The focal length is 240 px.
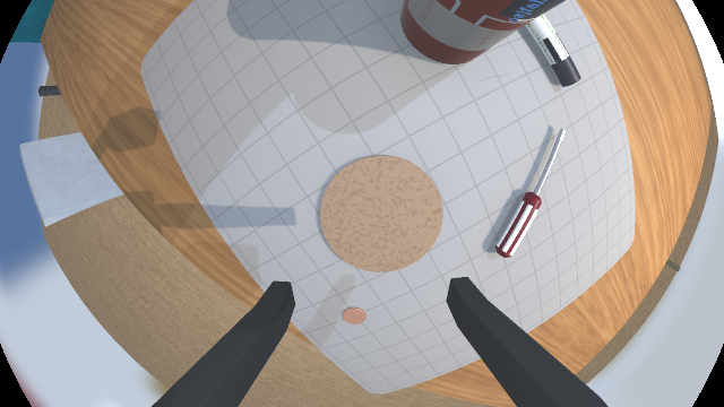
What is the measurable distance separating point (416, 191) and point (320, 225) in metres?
0.077

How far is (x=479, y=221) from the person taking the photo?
0.177 m

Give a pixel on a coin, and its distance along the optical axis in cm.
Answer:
(354,315), 20.7 cm

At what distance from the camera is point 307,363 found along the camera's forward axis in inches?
57.01

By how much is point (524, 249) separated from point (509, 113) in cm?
12.0

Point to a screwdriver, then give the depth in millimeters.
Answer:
[526, 209], 157 millimeters

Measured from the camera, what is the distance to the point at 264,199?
18.1 cm

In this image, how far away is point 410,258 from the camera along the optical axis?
185 millimetres

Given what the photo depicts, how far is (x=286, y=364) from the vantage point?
1.472 m

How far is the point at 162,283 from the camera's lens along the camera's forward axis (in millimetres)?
1346

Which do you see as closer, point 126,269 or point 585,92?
point 585,92

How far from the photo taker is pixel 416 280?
0.195 meters

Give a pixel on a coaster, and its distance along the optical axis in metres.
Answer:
[381,214], 0.175 metres

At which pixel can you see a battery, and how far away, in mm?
(553, 51), 118 mm

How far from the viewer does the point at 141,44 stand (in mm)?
141

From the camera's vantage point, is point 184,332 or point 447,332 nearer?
point 447,332

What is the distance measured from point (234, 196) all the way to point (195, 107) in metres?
0.087

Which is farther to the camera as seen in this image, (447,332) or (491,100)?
(447,332)

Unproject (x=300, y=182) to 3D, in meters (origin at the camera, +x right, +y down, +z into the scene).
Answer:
(-0.046, -0.016, 0.176)

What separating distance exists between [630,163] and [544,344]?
0.258m

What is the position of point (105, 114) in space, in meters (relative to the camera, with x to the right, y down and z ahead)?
(-0.320, -0.111, 0.163)
